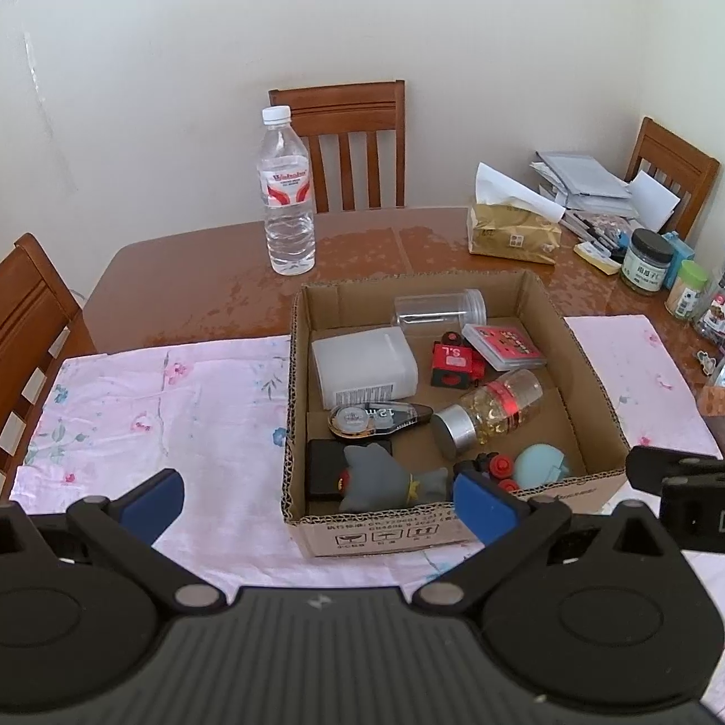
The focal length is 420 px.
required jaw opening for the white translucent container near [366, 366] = 8 centimeters
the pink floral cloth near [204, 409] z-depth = 40 centimeters
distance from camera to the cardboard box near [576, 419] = 32 centimeters
